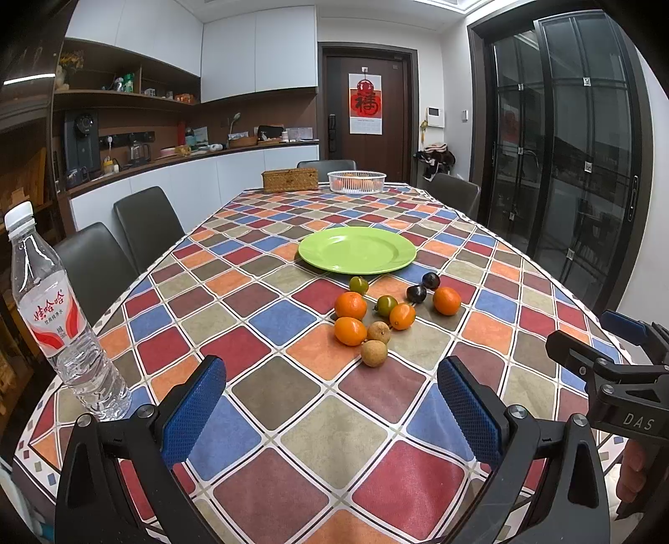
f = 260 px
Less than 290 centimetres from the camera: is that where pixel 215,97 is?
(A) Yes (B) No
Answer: (A) Yes
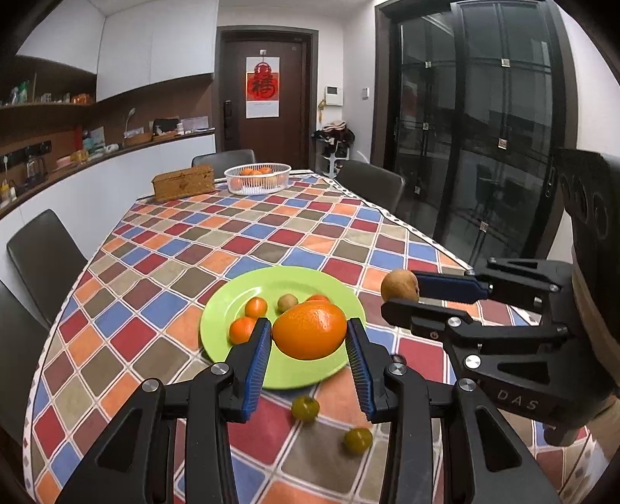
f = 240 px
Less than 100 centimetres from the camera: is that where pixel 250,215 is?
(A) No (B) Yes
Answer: (B) Yes
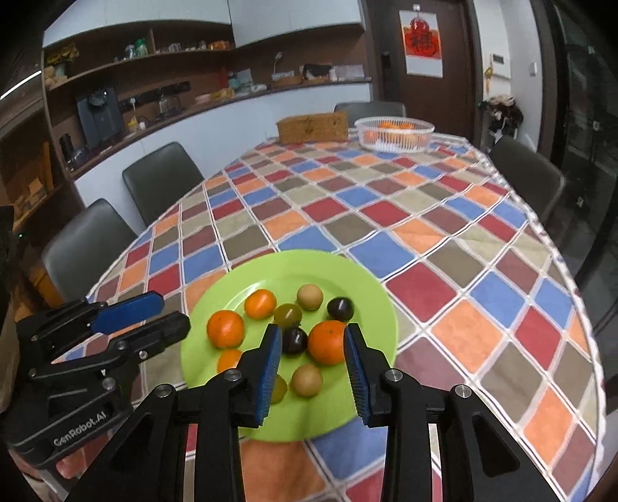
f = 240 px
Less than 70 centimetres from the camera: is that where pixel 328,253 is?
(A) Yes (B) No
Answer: (A) Yes
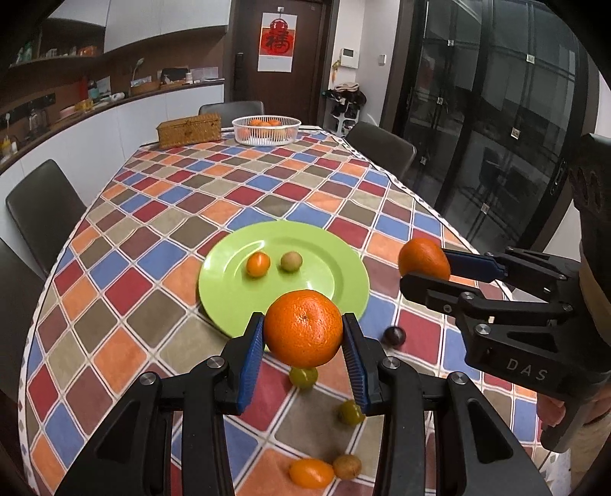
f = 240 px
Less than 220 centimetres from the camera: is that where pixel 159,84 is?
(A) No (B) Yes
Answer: (B) Yes
